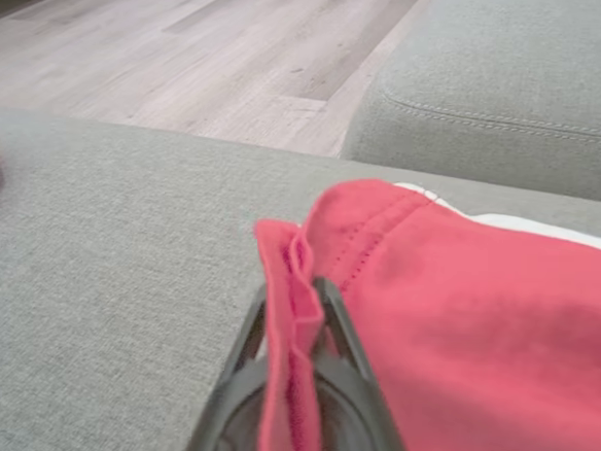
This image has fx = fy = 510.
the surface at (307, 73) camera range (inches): 53.1
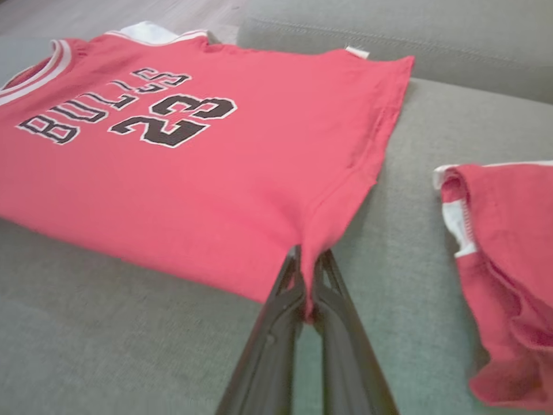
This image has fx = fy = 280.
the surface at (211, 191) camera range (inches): 7.9
